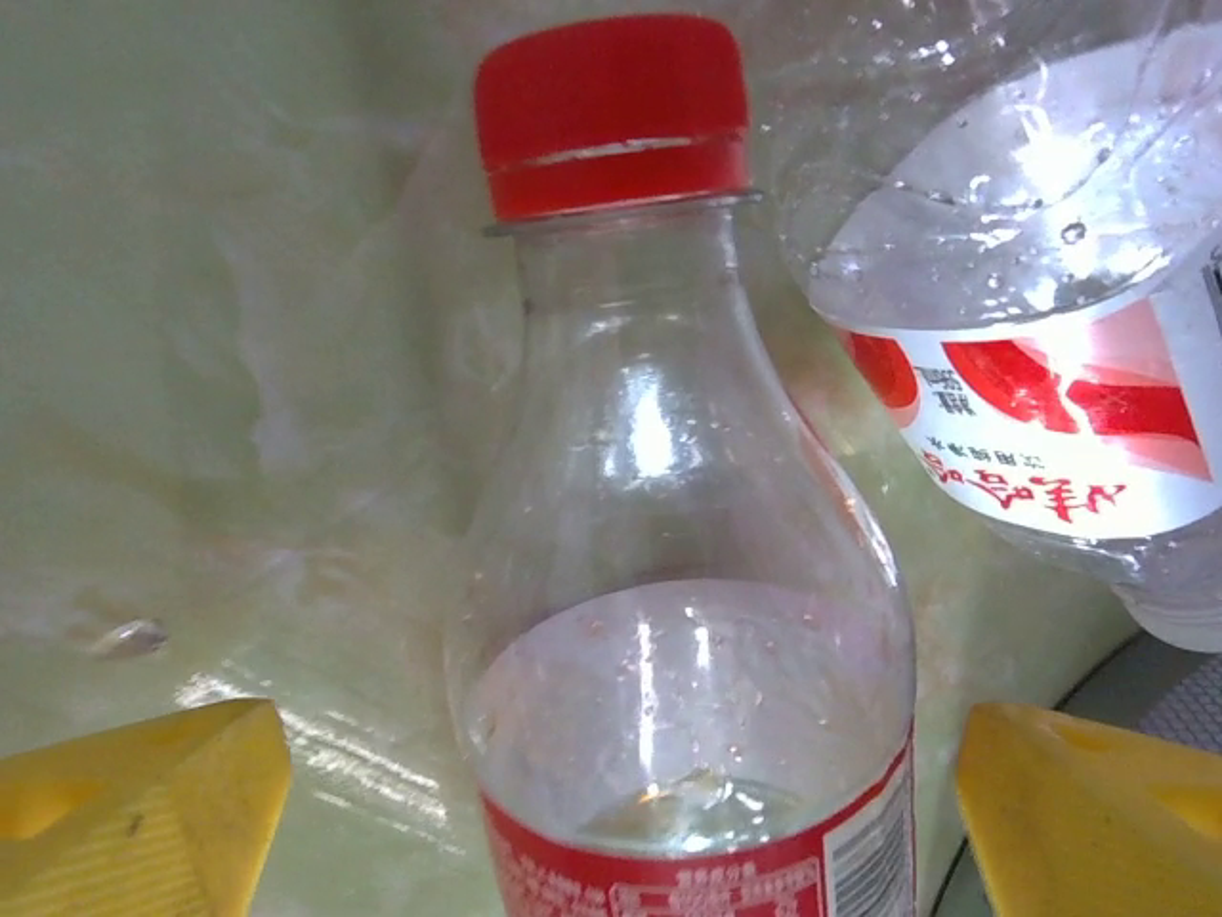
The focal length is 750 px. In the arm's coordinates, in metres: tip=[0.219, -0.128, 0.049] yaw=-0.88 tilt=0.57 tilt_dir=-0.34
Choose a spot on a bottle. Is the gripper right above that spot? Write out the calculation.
Bottle: pixel (680, 682)
Where the gripper would land: (619, 692)
Offset right in the image ≈ 0.001 m
Offset up in the image ≈ 0.007 m
Image right, in the arm's axes = (cos(yaw), sin(yaw)) = (cos(-0.88), sin(-0.88)) = (0.637, -0.771)
Image up, in the arm's axes = (-sin(yaw), cos(yaw)) = (0.771, 0.637)
Move = offset right × image right + offset up × image up = 0.001 × (0.637, -0.771) + 0.007 × (0.771, 0.637) = (0.006, 0.004) m
Goal = tip + move = (0.219, -0.128) + (0.006, 0.004) = (0.225, -0.124) m
Distance to move = √(0.006² + 0.004²) = 0.007 m
Lined up (within 0.02 m)? 0.007 < 0.02, so yes
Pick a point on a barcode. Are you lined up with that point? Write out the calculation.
Barcode: pixel (871, 864)
Where the gripper would land: (619, 692)
Offset right in the image ≈ 0.025 m
Offset up in the image ≈ -0.020 m
Image right, in the arm's axes = (cos(yaw), sin(yaw)) = (cos(-0.88), sin(-0.88)) = (0.637, -0.771)
Image up, in the arm's axes = (-sin(yaw), cos(yaw)) = (0.771, 0.637)
Move = offset right × image right + offset up × image up = 0.025 × (0.637, -0.771) + (-0.020) × (0.771, 0.637) = (0.001, -0.032) m
Goal = tip + move = (0.219, -0.128) + (0.001, -0.032) = (0.220, -0.160) m
Distance to move = √(0.001² + (-0.032)²) = 0.032 m
Lined up (within 0.02 m)? 0.032 ≥ 0.02, so no
